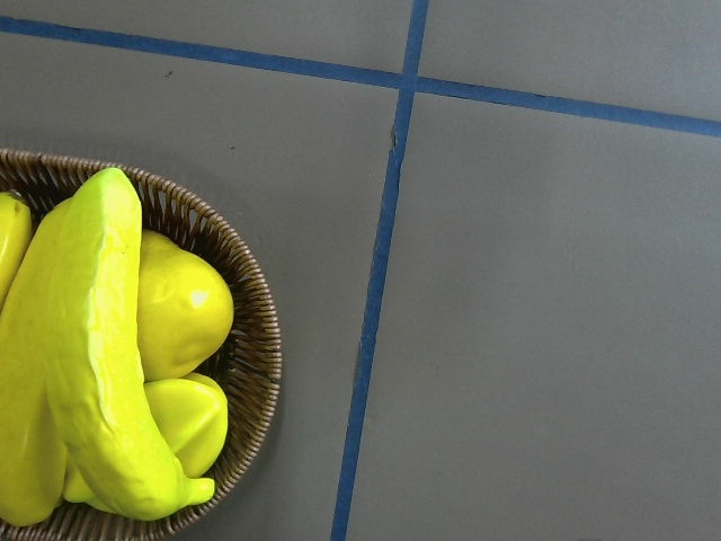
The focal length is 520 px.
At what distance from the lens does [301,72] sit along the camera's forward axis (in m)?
0.349

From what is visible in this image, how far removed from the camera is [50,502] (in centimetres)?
27.8

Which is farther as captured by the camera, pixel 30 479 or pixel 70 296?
pixel 30 479

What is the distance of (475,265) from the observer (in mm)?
351

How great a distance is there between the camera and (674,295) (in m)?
0.351

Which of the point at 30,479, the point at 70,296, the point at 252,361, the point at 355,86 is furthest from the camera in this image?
the point at 355,86

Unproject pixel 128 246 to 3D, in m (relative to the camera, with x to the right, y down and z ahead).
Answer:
(-0.117, -0.011, 0.262)

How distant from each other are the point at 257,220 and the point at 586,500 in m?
0.294

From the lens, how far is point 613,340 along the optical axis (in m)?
0.352

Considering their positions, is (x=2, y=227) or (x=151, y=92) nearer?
(x=2, y=227)

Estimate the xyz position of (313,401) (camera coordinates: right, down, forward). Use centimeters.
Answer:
(-3.3, 9.0, 35.4)

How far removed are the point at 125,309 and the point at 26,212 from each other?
95 millimetres

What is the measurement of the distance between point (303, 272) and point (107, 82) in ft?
0.602

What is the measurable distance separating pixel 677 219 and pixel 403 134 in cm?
19.2

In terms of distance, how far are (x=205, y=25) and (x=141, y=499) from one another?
0.957 ft

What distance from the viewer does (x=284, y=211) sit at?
35.1 centimetres

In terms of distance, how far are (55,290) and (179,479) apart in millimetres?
114

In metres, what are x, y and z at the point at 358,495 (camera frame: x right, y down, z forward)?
(-0.002, 0.154, 0.355)

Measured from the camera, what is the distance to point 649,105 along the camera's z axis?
0.348m

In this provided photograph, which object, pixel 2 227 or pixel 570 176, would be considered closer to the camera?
pixel 2 227

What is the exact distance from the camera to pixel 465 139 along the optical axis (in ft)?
1.147

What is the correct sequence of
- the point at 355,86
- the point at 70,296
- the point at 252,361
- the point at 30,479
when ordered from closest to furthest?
1. the point at 70,296
2. the point at 30,479
3. the point at 252,361
4. the point at 355,86

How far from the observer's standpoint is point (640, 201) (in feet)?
1.146
